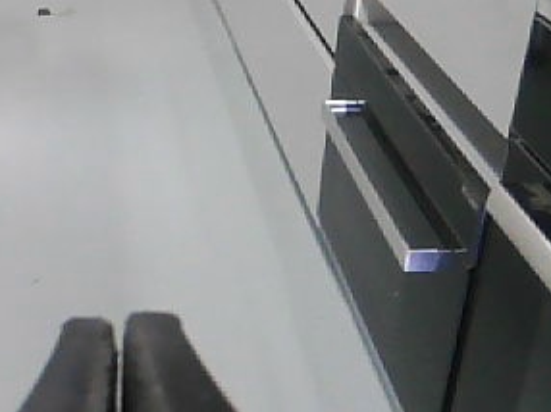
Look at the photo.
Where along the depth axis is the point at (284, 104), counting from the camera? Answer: Somewhere near 203.6 centimeters.
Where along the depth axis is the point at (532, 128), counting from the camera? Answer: Somewhere near 91.1 centimeters.
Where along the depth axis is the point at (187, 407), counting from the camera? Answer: Somewhere near 9.4 centimeters.
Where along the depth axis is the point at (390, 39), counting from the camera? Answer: Somewhere near 133.5 centimeters.
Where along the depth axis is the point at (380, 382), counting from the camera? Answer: Somewhere near 153.2 centimeters.
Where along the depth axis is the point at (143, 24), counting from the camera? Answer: Somewhere near 289.0 centimeters.
